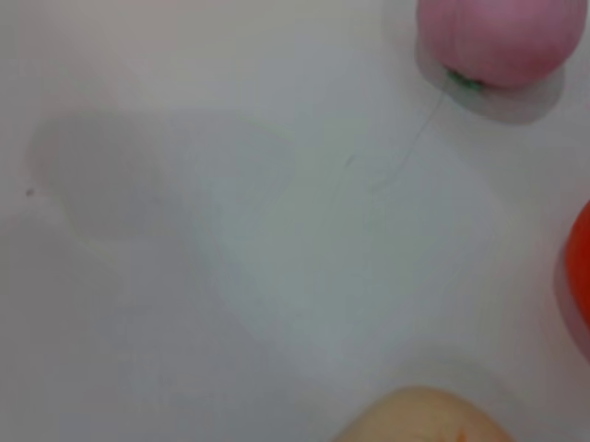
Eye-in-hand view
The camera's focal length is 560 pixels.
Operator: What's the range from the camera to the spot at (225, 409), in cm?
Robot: The camera is 19.3cm from the spot at (225, 409).
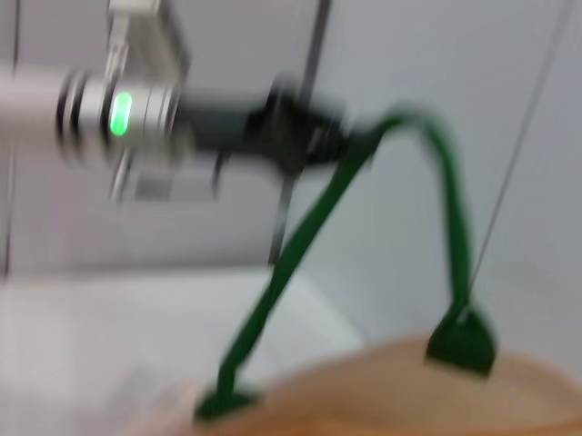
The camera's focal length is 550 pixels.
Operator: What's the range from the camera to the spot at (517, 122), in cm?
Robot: The camera is 43.7cm from the spot at (517, 122).
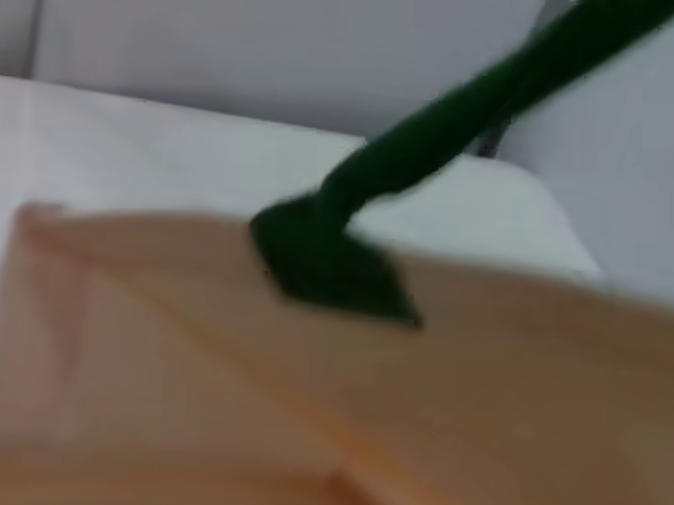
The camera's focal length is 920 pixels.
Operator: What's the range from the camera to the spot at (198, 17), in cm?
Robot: The camera is 65.6cm from the spot at (198, 17).
